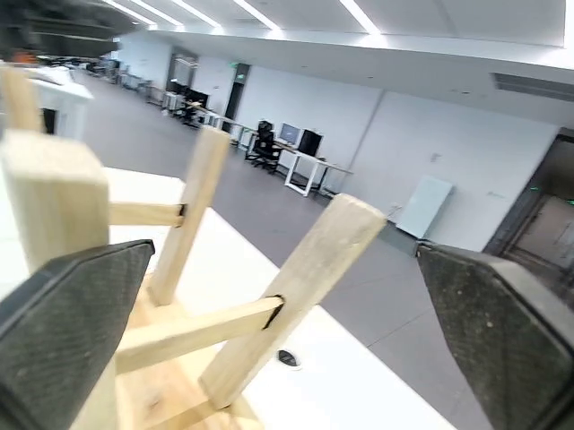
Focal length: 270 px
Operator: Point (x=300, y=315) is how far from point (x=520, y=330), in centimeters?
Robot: Roughly 15.4 cm
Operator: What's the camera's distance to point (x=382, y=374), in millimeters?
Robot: Roughly 378 mm
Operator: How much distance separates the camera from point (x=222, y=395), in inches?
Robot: Roughly 9.3 in
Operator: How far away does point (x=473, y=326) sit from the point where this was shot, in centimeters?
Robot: Roughly 6.7 cm
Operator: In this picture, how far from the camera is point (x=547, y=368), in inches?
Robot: Roughly 1.9 in
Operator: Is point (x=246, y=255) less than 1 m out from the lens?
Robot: Yep
